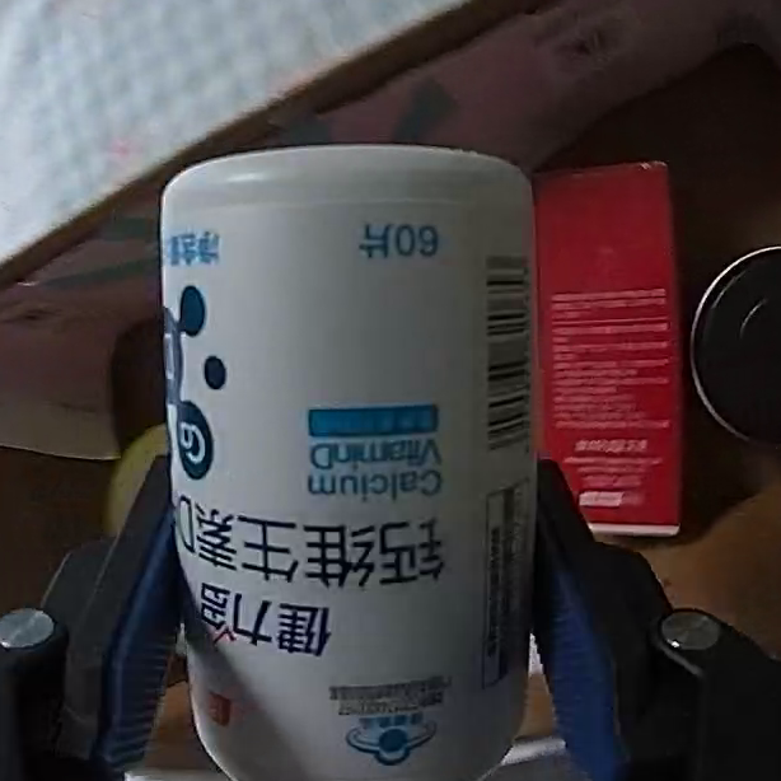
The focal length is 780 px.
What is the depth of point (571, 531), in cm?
9.4
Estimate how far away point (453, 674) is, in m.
0.082
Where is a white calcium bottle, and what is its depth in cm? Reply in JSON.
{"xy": [345, 293], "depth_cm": 7.8}
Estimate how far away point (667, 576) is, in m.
0.190
